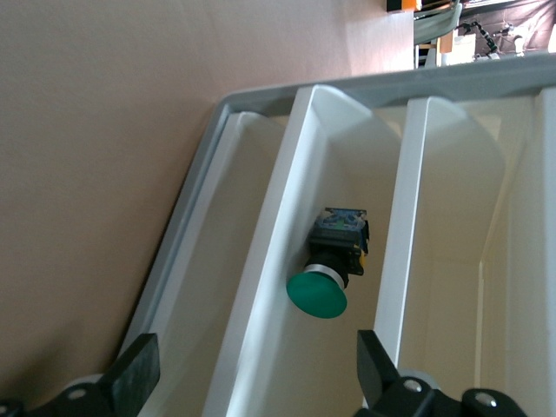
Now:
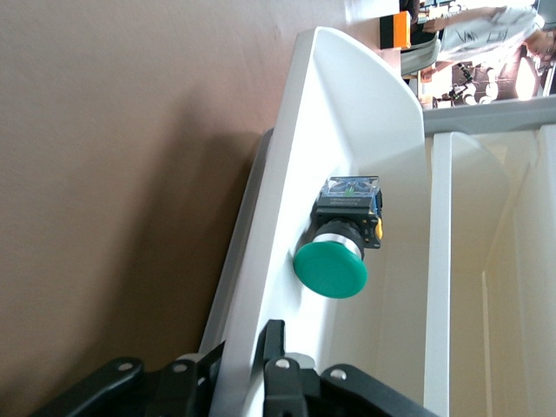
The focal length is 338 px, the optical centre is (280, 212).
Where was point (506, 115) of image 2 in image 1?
[498, 76]
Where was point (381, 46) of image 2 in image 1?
[388, 8]
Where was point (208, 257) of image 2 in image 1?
[131, 247]
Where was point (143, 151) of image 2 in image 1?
[15, 119]
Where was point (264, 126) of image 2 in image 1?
[219, 94]
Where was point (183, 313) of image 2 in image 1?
[94, 312]
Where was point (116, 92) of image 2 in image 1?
out of view
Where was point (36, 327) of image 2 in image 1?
out of view
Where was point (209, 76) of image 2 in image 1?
[127, 27]
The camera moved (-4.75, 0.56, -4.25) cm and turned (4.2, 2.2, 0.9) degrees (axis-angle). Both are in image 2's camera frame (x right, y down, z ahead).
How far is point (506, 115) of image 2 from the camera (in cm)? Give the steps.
Same point in image 1: (498, 76)
Lens distortion: small
Without the rotation = (498, 76) rotated by (-4.2, -2.2, -0.9) degrees = (473, 104)
Parallax in x = 473 - 506 = -33 px
Pixels from centre = 473 - 280 = 193 px
Depth = (focal length * move right - pixels from centre * move ahead) / parallax = (338 * (-4.75) - 193 * (-4.25)) / (-33) = (-1605.5 - (-820.25)) / (-33) = -785.25 / (-33) = 23.8 cm
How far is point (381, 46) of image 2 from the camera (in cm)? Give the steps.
Same point in image 1: (388, 8)
Lens distortion: small
Without the rotation = (388, 8) rotated by (-4.2, -2.2, -0.9) degrees = (367, 41)
Parallax in x = 367 - 381 = -14 px
Pixels from centre = 367 - 280 = 87 px
Depth = (focal length * move right - pixels from centre * move ahead) / parallax = (338 * (-4.75) - 87 * (-4.25)) / (-14) = (-1605.5 - (-369.75)) / (-14) = -1235.75 / (-14) = 88.3 cm
